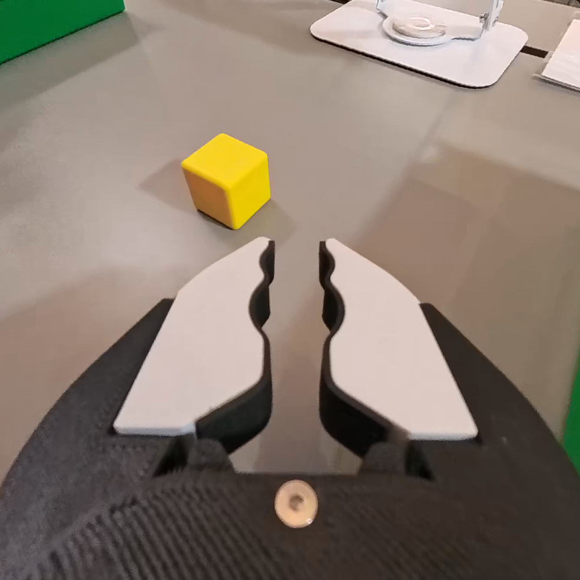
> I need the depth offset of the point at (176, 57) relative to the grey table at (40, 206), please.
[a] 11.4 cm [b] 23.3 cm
a
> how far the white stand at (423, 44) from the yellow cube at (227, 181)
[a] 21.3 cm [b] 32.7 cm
b
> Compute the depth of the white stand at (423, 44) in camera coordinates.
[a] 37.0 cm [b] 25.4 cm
a
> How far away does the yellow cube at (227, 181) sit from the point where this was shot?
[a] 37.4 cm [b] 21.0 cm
b
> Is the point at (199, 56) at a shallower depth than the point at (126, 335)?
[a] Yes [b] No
b
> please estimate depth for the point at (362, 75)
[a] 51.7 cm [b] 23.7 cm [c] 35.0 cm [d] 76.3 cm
c
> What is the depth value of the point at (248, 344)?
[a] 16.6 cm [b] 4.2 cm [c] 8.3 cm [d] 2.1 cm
c
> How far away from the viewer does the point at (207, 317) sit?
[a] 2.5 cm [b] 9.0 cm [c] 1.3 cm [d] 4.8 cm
b
